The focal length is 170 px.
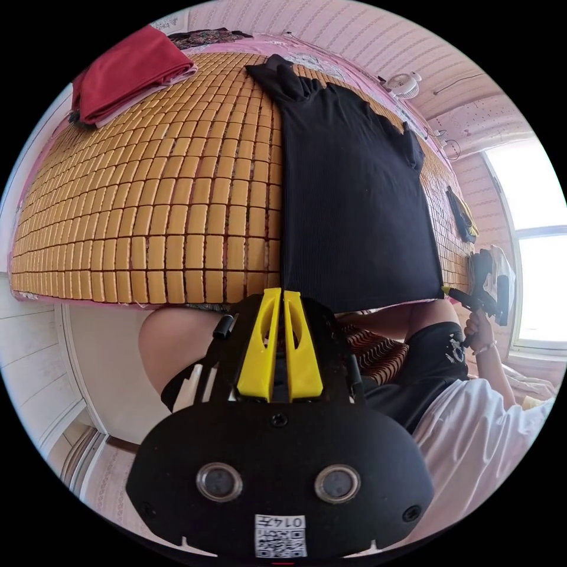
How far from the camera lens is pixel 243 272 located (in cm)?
18.2

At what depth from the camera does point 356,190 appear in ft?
0.781

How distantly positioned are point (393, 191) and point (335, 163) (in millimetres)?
160

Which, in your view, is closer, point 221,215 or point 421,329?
point 221,215

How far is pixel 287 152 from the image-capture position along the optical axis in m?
0.192

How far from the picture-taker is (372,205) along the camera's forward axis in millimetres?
250

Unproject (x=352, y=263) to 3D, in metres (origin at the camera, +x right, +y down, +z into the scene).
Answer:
(0.096, -0.036, 0.230)

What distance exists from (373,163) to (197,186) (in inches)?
13.38

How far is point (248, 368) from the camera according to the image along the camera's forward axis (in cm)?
6.7

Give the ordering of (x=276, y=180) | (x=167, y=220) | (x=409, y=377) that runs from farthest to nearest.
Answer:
(x=409, y=377) → (x=276, y=180) → (x=167, y=220)

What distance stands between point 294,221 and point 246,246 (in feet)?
0.220

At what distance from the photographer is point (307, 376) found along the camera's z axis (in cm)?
6.5

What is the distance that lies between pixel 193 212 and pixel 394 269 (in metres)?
0.327

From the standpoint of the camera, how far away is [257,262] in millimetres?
185

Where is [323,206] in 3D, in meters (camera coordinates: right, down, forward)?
(0.053, -0.115, 0.214)

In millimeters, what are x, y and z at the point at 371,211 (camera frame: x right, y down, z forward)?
(148, -133, 249)

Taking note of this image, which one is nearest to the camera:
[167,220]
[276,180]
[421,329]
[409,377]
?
[167,220]

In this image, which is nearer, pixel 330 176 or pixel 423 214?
pixel 330 176

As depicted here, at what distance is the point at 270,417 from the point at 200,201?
8.20 inches

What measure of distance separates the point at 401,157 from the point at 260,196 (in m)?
0.464

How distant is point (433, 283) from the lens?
1.079 feet

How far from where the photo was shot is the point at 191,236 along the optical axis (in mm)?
160

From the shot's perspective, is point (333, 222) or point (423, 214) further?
point (423, 214)
